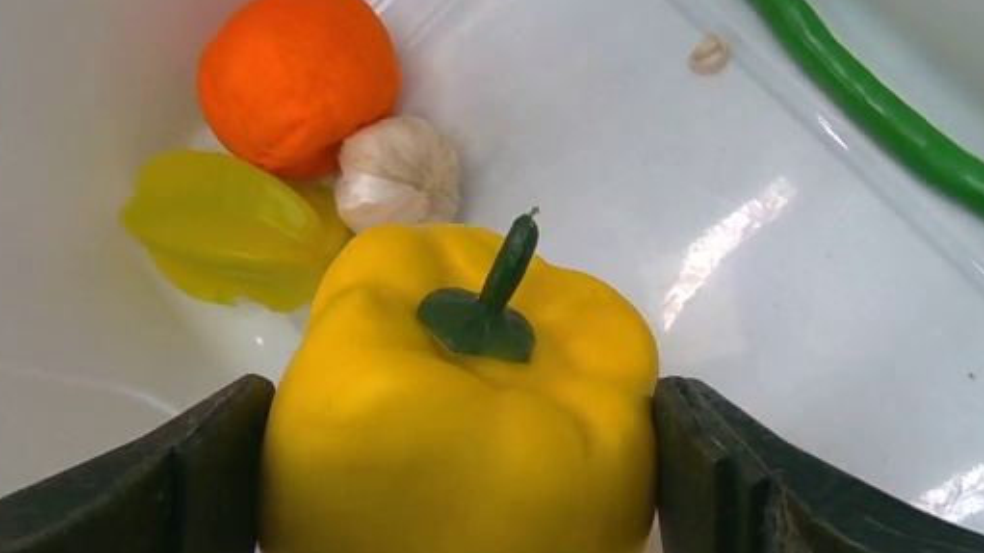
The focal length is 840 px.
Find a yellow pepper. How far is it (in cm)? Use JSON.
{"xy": [461, 453], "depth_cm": 12.5}
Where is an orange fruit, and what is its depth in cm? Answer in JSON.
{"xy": [297, 62], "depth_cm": 27.9}
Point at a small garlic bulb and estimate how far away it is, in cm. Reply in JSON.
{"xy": [399, 158], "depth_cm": 29.3}
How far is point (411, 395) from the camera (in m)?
0.12
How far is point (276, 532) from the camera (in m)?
0.13
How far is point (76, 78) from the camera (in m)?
0.28
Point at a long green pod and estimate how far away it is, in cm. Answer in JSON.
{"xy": [938, 162], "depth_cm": 27.4}
